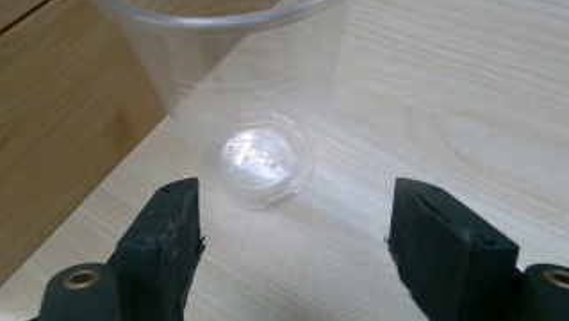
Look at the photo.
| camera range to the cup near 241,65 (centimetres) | 8 |
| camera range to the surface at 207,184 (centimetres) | 16 |
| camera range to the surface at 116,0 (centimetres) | 8 |
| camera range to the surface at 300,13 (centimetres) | 8 |
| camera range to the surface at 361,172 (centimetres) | 17 |
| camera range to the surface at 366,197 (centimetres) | 16 |
